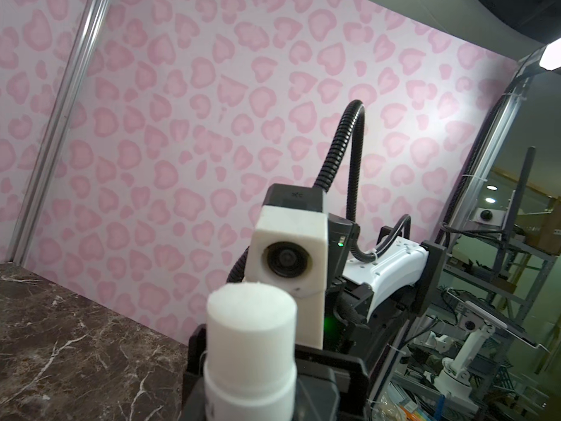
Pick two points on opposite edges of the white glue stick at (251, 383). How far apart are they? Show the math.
True size ≈ 2.3 cm
Edge pixels: (205, 383), (295, 383)
Apparent size = 295 − 205 = 90 px
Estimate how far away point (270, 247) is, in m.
0.13
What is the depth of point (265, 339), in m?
0.06
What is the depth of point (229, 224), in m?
0.75
